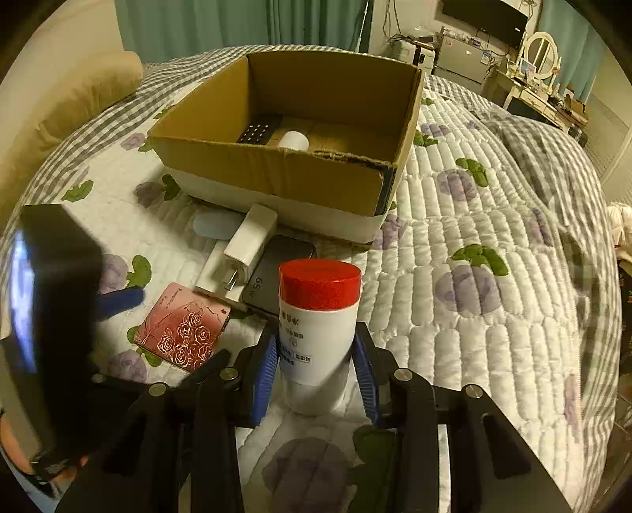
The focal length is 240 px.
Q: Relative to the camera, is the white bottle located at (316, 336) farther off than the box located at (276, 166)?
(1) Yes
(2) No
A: (2)
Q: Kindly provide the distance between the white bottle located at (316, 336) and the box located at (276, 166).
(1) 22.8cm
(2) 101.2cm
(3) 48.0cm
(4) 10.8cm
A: (4)
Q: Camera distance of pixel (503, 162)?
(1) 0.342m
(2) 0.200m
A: (2)
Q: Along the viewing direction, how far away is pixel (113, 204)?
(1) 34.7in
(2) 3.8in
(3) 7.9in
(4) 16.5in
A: (3)
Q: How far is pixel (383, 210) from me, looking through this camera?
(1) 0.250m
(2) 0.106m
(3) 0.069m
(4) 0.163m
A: (4)
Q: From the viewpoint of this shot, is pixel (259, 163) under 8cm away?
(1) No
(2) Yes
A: (1)
